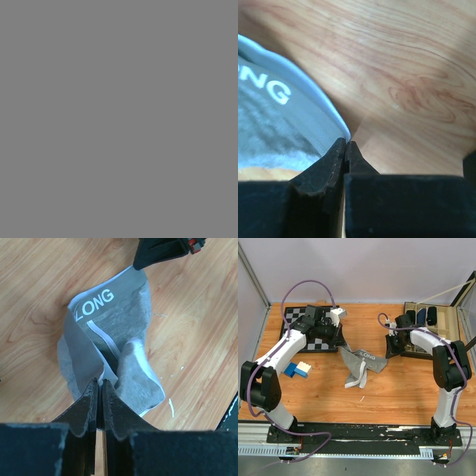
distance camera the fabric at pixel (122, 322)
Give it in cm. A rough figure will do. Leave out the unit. 31
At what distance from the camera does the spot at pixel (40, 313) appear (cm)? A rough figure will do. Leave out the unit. 28
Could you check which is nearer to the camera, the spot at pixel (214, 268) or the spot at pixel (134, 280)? spot at pixel (134, 280)
